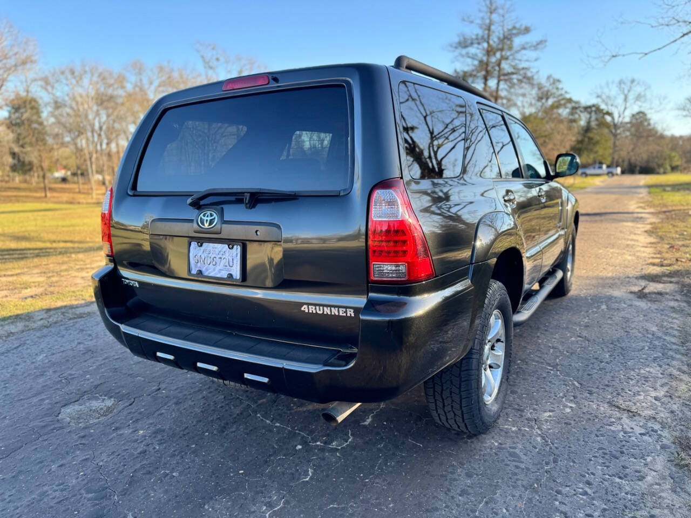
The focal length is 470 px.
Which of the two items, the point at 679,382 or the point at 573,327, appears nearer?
the point at 679,382

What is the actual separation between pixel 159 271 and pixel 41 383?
1.77 m

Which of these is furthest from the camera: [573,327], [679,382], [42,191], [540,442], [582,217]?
[42,191]

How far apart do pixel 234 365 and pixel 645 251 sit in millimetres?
8689

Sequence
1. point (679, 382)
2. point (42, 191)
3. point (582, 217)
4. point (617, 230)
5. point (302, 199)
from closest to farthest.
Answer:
1. point (302, 199)
2. point (679, 382)
3. point (617, 230)
4. point (582, 217)
5. point (42, 191)

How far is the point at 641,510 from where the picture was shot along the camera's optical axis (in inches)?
83.7

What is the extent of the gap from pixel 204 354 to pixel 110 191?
134 centimetres

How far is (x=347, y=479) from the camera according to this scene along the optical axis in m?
2.39

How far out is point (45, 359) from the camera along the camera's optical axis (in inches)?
157

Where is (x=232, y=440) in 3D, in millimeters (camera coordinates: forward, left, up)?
(2771, 667, -1073)

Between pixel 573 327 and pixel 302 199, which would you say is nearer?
pixel 302 199

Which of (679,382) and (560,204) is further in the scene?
(560,204)

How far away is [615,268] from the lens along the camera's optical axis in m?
7.16

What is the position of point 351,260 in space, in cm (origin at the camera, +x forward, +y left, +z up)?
(204, -3, -1)

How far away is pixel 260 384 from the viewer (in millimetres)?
2197

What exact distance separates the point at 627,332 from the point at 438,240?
3.18m

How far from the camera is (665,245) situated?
901 centimetres

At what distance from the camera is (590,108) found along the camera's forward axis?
70.3 metres

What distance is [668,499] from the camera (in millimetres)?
2184

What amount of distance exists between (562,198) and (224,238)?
153 inches

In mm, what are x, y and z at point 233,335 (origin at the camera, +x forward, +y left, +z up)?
(2418, 579, -398)

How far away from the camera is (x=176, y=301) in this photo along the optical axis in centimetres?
260

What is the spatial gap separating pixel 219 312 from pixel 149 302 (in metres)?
0.61
